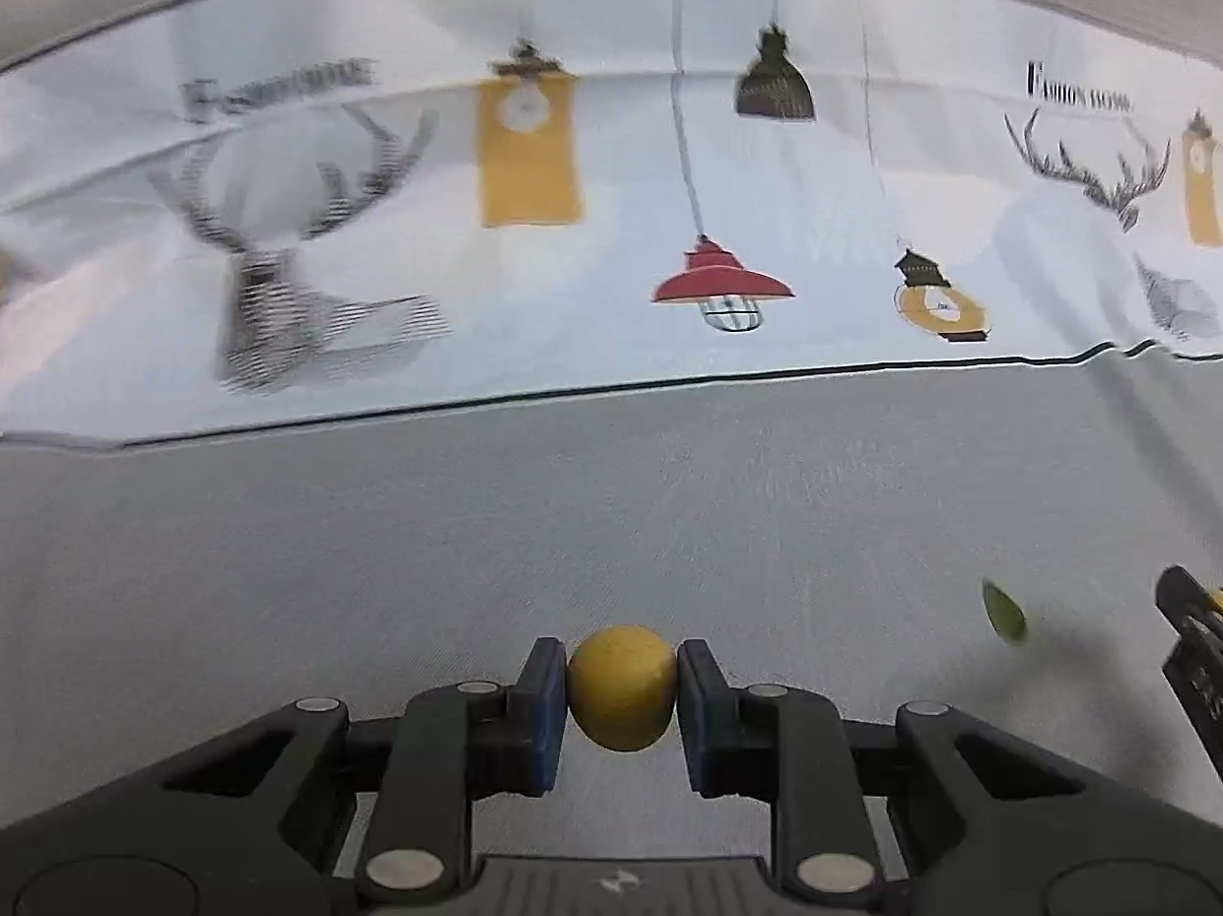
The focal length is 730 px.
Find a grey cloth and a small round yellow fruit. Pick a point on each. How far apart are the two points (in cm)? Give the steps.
Grey cloth: pixel (448, 551), depth ≈ 29.5 cm
Small round yellow fruit: pixel (621, 700), depth ≈ 12.3 cm
Gap across the image ≈ 7.3 cm
Depth gap = 29.5 - 12.3 = 17.2 cm
Total distance = √(gap across the image² + depth gap²) = √(7.3² + 17.2²) = 18.7 cm
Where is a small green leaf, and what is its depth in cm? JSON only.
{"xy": [1005, 612], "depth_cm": 29.3}
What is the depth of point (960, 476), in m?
0.338
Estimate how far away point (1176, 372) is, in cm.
39.4
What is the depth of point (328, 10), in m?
0.324
